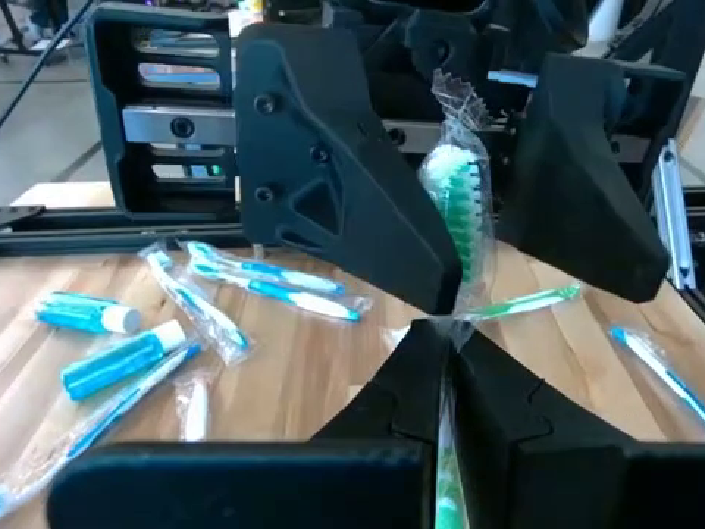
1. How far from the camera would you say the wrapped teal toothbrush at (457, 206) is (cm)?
9.8
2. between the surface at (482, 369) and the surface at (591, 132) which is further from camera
surface at (591, 132)
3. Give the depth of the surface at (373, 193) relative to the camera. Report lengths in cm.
9.1
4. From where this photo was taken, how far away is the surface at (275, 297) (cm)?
46.5
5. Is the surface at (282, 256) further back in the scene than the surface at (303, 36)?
yep
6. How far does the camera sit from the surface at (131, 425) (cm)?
35.4
